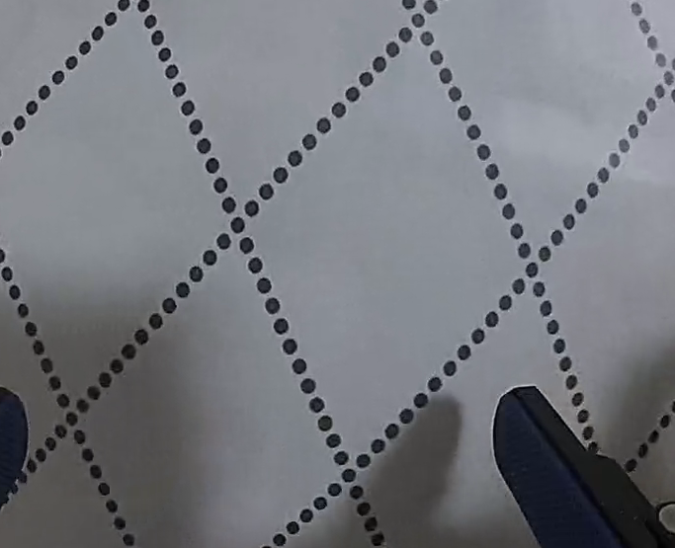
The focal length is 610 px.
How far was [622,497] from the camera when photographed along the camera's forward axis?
0.265 feet

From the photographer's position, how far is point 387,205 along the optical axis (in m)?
0.13

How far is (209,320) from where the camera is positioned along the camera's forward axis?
0.13 metres

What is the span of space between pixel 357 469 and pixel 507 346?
0.145 ft

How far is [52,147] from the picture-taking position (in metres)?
0.13

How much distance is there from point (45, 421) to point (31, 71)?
3.42 inches

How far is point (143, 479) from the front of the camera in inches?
5.33

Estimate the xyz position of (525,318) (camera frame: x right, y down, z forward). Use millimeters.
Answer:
(43, 11, 135)

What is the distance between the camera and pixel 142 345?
0.13 metres

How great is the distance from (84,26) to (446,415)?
0.13 metres

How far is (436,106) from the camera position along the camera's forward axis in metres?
0.13

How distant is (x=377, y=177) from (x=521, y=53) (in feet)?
0.15

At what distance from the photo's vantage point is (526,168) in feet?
0.44

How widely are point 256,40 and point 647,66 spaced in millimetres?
97

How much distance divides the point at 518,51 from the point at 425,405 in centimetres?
8.4

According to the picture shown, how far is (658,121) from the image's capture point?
0.437 feet

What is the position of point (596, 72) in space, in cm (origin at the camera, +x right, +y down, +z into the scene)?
(6.4, -4.7, 13.2)

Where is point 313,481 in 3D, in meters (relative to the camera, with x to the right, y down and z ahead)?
(-0.005, 0.049, 0.136)
